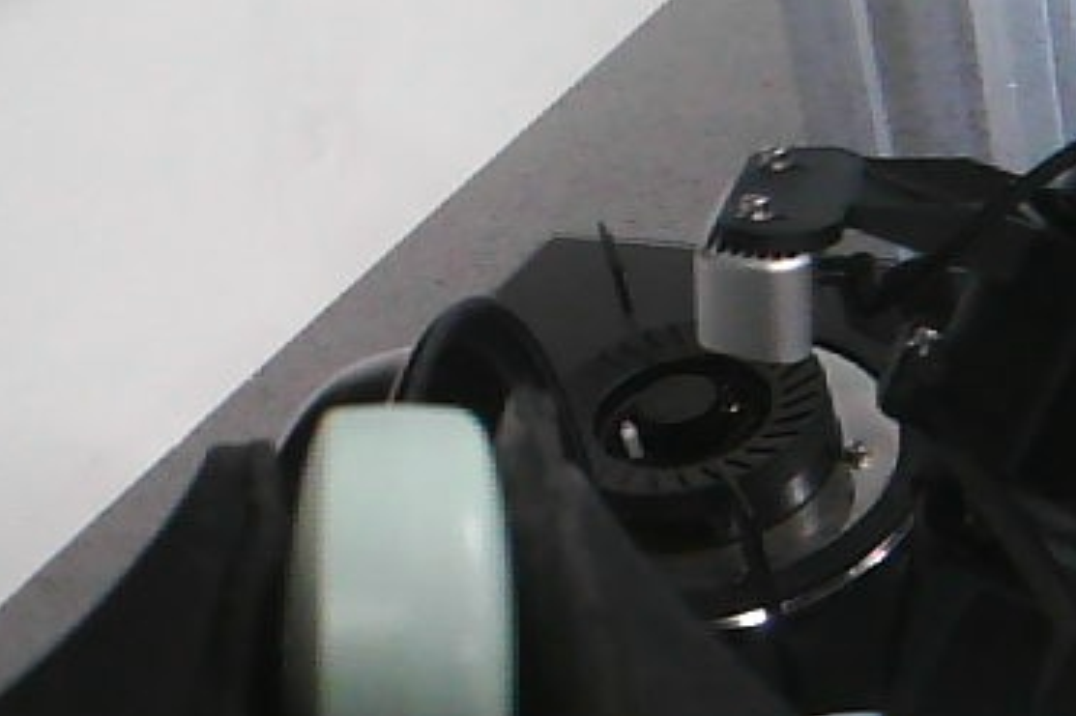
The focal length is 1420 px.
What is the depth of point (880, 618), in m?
0.458
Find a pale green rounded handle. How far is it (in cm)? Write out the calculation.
Position in the image: (398, 659)
Edges: (282, 658), (511, 658)
Span in the image = 511 - 282 = 229 px
True span ≈ 1.5 cm
Depth = focal length * true span / span in the image = 1420 * 1.5 / 229 = 9.3 cm
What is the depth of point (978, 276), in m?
0.296
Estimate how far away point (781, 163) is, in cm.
31.3
